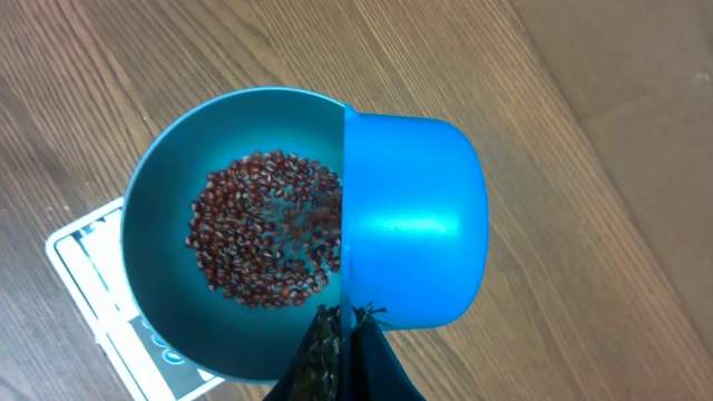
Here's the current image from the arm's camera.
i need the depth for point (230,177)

about 25.4 cm

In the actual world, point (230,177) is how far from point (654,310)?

about 45.7 cm

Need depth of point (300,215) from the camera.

about 26.6 cm

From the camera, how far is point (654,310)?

about 39.0 cm

